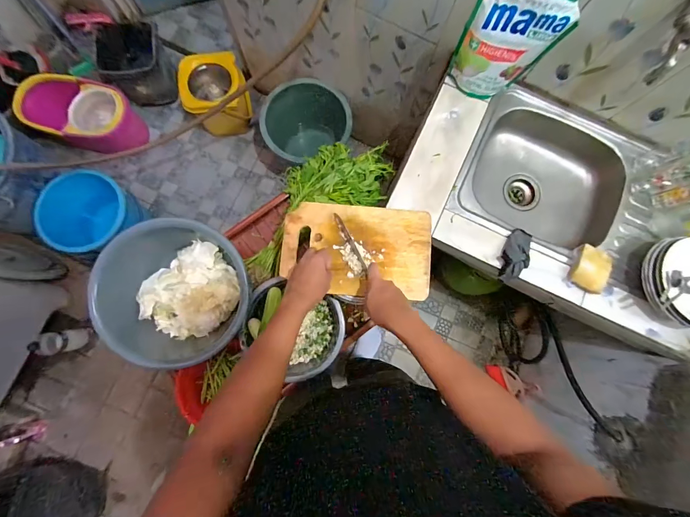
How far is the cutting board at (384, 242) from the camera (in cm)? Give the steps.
Edges: (281, 245), (430, 256)
True span: about 29.5 cm
Apparent span = sqrt((430 - 281)^2 + (256 - 245)^2) = 149 px
Focal length: about 310 px
Depth = focal length * true span / apparent span = 310 * 29.5 / 149 = 61.4 cm
